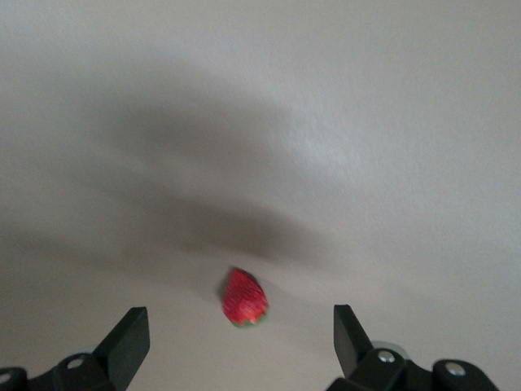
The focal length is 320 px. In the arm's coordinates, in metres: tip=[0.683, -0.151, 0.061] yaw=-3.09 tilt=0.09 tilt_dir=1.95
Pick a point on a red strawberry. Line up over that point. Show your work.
Red strawberry: at (245, 301)
Going straight down, the gripper lands at: (243, 263)
Error right in the image ≈ 0.001 m
Error up in the image ≈ -0.016 m
Image right, in the arm's axes = (cos(yaw), sin(yaw)) = (cos(-3.09), sin(-3.09)) = (-0.999, -0.052)
Image up, in the arm's axes = (-sin(yaw), cos(yaw)) = (0.052, -0.999)
Move = error right * image right + error up * image up = 0.001 * (-0.999, -0.052) + (-0.016) * (0.052, -0.999) = (-0.002, 0.016) m
New position = tip + move = (0.683, -0.151) + (-0.002, 0.016) = (0.681, -0.135) m
Distance to move = sqrt((-0.002)^2 + 0.016^2) = 0.016 m
Lined up already (within 0.02 m)? 0.016 < 0.02, so yes
